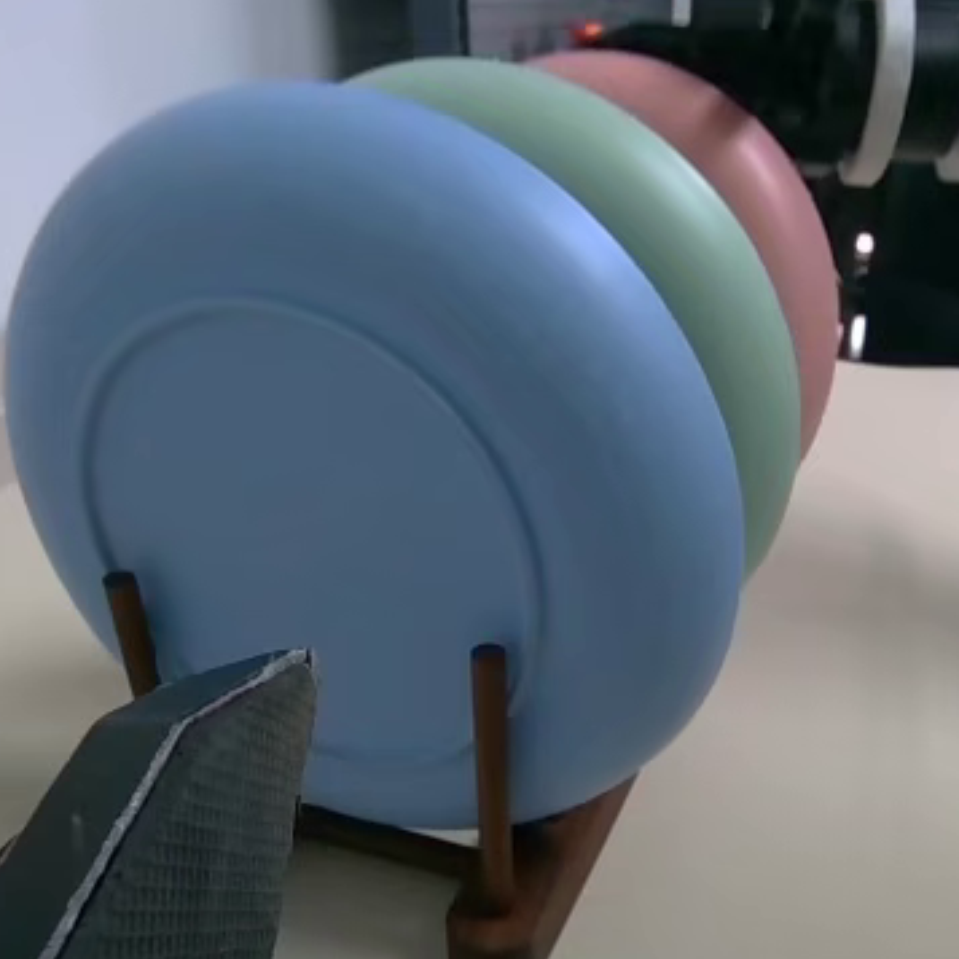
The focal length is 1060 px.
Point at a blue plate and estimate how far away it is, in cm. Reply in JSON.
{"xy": [345, 385], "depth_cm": 20.0}
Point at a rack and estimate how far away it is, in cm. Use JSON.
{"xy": [522, 877], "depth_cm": 27.0}
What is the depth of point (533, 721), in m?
0.233
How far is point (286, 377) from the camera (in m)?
0.203
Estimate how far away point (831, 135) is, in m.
0.348
